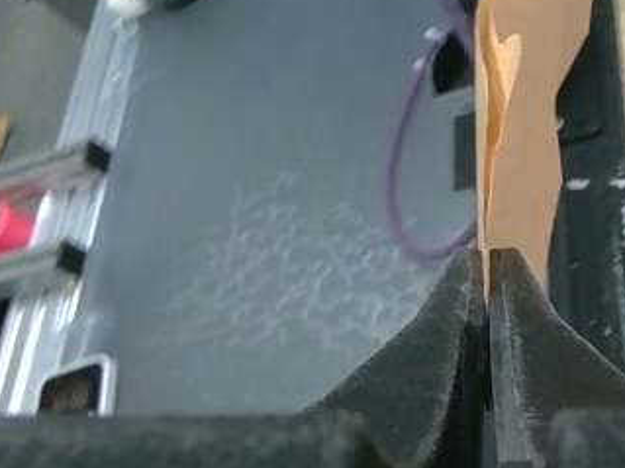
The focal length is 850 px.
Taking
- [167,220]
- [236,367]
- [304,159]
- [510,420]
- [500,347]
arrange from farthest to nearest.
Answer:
1. [167,220]
2. [304,159]
3. [236,367]
4. [500,347]
5. [510,420]

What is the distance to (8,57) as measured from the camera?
2.975 metres

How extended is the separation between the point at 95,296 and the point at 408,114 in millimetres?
328

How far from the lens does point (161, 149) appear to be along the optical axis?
0.842m

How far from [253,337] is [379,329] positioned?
0.366 ft

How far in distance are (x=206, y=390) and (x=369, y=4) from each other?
354mm

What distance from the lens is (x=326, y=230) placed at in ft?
2.214

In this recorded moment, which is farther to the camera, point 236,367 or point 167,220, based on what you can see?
point 167,220

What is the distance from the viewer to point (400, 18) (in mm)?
727

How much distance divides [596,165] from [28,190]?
593 millimetres

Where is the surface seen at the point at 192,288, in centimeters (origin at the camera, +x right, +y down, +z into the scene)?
(-9.3, 4.3, 73.5)

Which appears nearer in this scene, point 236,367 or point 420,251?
point 420,251

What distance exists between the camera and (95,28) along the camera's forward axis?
1012 millimetres

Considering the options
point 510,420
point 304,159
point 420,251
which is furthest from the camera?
point 304,159

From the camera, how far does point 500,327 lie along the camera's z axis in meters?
0.103

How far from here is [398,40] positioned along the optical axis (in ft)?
2.351

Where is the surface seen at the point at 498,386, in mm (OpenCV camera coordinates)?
(19, 16, 86)

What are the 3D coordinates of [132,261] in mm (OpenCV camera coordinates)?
(-152, 22, 797)

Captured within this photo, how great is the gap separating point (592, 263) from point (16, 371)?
53.5 centimetres

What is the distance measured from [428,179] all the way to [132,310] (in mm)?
288

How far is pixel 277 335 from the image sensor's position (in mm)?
659

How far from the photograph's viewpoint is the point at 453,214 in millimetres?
607

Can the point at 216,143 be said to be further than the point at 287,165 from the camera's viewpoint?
Yes
